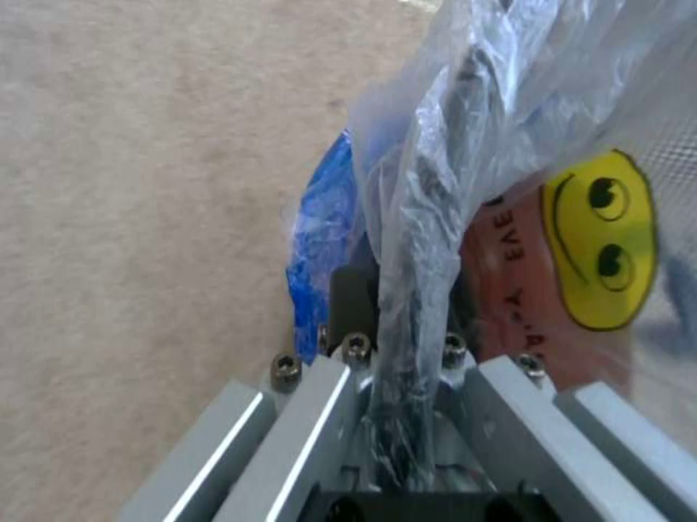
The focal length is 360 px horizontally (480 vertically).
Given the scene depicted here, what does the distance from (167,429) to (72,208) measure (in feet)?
0.521

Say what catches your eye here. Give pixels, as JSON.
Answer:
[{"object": "clear liner bag", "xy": [435, 217]}]

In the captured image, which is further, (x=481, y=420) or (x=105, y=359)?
(x=105, y=359)

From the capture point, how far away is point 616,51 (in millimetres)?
116

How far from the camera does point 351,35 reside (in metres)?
0.374

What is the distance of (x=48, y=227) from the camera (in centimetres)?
28.6

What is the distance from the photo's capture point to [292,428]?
7.5 centimetres

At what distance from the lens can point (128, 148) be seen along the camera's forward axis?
1.015 ft

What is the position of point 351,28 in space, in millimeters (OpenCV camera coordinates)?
(2, -181, 374)

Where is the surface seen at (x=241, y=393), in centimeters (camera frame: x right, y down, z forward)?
(-2.5, 2.4, 8.4)

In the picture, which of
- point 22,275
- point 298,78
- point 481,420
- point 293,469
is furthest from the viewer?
point 298,78

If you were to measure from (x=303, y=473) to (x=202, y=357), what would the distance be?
27.4cm

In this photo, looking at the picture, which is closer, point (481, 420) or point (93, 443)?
point (481, 420)

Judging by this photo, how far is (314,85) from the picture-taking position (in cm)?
36.2

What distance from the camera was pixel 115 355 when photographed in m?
0.289

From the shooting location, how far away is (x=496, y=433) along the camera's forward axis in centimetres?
8.4

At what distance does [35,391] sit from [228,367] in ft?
0.467

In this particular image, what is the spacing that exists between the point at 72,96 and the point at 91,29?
0.157 feet
